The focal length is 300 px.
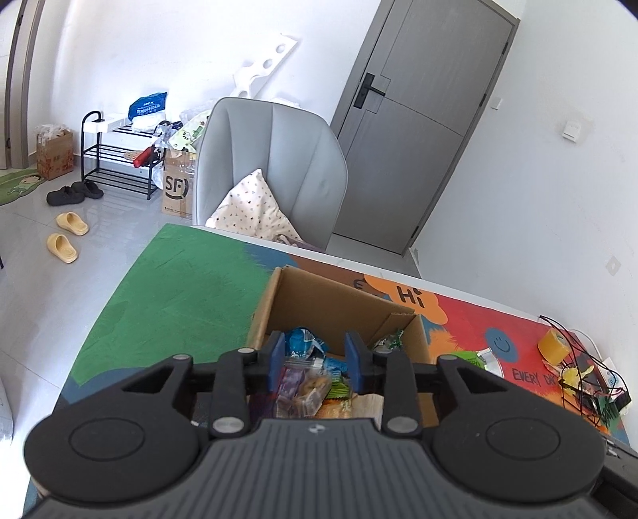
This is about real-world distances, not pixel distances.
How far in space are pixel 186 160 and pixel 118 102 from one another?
2.753ft

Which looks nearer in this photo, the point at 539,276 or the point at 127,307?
the point at 127,307

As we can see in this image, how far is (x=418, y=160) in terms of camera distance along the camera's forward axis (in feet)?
5.808

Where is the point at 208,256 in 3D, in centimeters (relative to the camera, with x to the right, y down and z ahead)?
(-15.4, -1.6, 40.8)

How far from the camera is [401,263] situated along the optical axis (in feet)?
6.863

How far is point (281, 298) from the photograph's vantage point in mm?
291

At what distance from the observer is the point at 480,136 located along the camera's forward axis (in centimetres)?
152.9

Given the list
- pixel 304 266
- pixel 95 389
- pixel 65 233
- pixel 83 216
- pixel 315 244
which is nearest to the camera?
pixel 95 389

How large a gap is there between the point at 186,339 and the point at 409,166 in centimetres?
183.8

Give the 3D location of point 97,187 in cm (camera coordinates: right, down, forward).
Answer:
(-144.7, -53.3, 153.2)

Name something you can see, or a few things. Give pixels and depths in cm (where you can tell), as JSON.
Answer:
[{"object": "wire basket", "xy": [585, 383]}, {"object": "yellow tape roll", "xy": [554, 345], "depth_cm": 47.8}, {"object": "open cardboard box", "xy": [339, 308], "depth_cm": 29.4}, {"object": "grey chair", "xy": [271, 160], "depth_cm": 80.9}]

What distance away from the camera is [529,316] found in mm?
622

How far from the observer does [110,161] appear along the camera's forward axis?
1.651 meters

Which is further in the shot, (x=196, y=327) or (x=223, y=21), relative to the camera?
(x=223, y=21)

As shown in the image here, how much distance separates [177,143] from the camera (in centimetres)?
133.1

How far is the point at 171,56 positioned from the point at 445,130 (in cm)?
179.7

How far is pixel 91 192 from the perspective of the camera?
148.2 cm

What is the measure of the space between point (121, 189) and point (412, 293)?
1.991m
